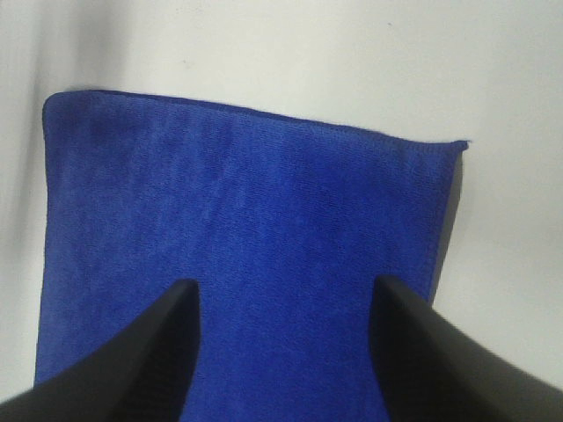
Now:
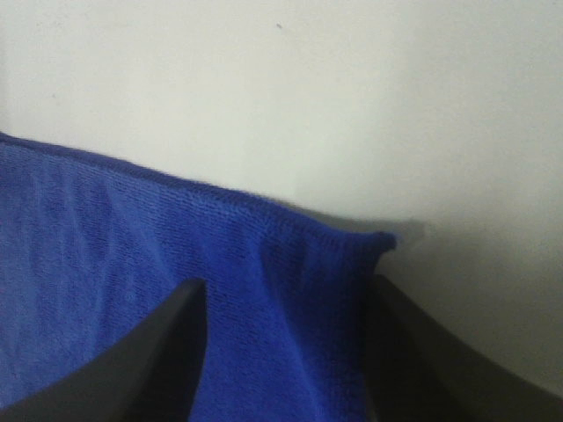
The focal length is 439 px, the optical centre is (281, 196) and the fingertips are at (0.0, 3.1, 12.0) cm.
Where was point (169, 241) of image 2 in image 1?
[290, 157]
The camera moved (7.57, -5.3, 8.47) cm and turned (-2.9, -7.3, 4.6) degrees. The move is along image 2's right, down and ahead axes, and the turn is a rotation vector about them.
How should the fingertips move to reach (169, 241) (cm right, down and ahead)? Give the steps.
Same point in image 1: (290, 157)
Lens distortion: small
Without the rotation = (290, 157) rotated by (2.9, 7.3, -4.6) degrees = (342, 131)
Shift in x = 342 − 169 = 173 px
Pixels from centre = 342 − 281 = 61 px
Depth = (focal length × move right − pixels from centre × move ahead) ÷ shift = (439 × 7.57 − 61 × 8.47) ÷ 173 = (3323.23 − 516.67) ÷ 173 = 2806.56 ÷ 173 = 16.2 cm
Right of the camera = (x − centre x) × depth ÷ focal length = (169 − 281) × 16.2 ÷ 439 = -4.1 cm
Down from the camera = (y − centre y) × depth ÷ focal length = (241 − 196) × 16.2 ÷ 439 = 1.7 cm
From the fingertips = (right, down, depth) − fingertips = (-4.1, 1.7, 16.2) − (0.0, 3.1, 12.0) = (-4.1, -1.4, 4.2) cm
Between the fingers? no
